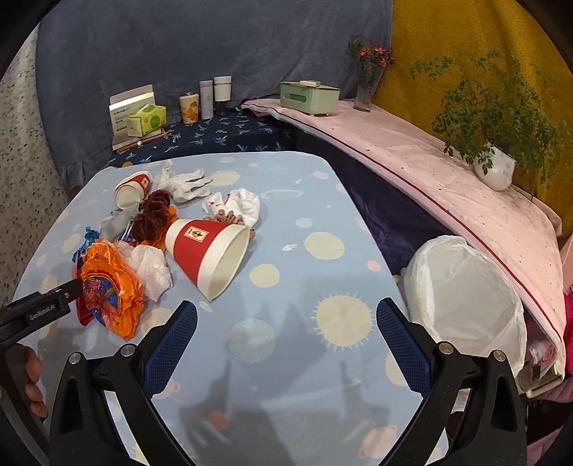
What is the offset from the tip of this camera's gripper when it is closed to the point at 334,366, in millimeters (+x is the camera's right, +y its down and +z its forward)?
(42, 81, 53)

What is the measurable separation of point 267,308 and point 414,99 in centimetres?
119.9

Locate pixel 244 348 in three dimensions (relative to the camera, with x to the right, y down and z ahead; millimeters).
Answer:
(-41, 101, 190)

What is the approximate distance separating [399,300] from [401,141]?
0.60 m

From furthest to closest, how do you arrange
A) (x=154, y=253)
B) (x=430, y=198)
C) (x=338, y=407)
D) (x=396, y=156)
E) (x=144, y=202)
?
(x=396, y=156) > (x=430, y=198) > (x=144, y=202) > (x=154, y=253) > (x=338, y=407)

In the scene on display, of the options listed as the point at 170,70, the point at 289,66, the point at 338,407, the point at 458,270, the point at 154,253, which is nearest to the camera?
the point at 338,407

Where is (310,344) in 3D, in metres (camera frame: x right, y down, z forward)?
(0.022, 0.100, 0.199)

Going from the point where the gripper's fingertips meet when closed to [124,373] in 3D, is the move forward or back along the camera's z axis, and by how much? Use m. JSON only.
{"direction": "back", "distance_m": 0.079}

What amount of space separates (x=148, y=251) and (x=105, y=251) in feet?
0.18

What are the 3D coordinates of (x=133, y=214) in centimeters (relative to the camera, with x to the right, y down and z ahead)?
(-22.7, -4.0, 26.8)

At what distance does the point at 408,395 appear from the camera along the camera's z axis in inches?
6.08

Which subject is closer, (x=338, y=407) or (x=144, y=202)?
(x=338, y=407)

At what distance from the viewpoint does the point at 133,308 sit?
18.1 centimetres

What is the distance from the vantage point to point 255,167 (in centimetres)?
44.3

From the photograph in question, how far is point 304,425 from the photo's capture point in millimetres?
141

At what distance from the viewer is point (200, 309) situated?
0.705ft

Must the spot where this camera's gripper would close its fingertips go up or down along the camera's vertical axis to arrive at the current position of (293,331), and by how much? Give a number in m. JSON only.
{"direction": "down", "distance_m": 0.053}

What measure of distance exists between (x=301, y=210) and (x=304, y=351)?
21.7cm

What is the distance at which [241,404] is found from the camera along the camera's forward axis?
0.15m

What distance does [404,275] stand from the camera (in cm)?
26.5

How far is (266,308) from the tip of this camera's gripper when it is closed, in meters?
0.10

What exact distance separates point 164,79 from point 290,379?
1099mm

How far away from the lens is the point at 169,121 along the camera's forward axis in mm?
816

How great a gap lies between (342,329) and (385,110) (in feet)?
4.19

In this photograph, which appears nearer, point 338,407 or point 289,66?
point 338,407

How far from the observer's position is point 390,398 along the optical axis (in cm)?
15.5

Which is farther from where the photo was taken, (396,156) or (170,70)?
(170,70)
